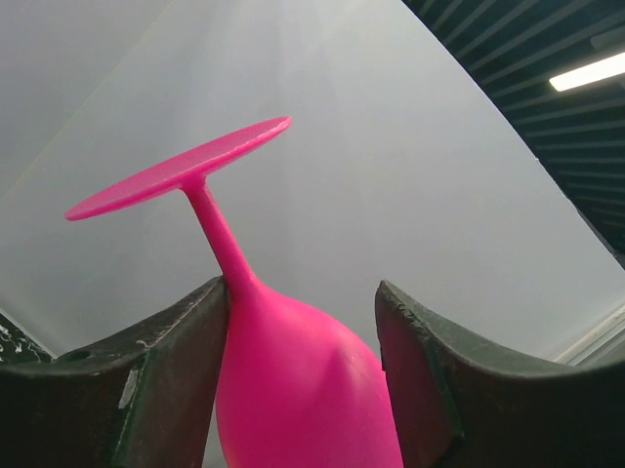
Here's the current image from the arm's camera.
between the surface at (608, 229) and the surface at (63, 235) which is further from camera
the surface at (608, 229)
Calculate the distance from the surface at (63, 235) to the surface at (151, 229).
19.2 cm
Quick one: the surface at (413, 175) nearer the lens than the surface at (552, 140)? (Y/N)
Y
Estimate the camera's range to the surface at (151, 229).
76.1 cm
